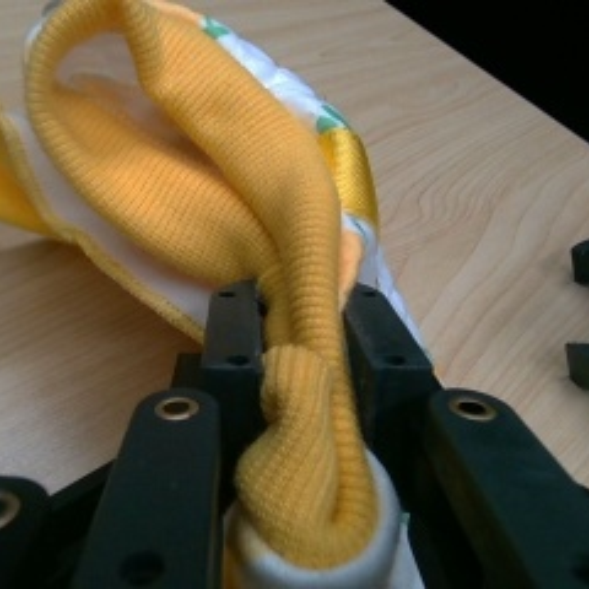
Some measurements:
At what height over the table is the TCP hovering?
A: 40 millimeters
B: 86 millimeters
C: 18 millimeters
B
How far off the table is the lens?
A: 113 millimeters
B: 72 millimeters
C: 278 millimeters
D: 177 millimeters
D
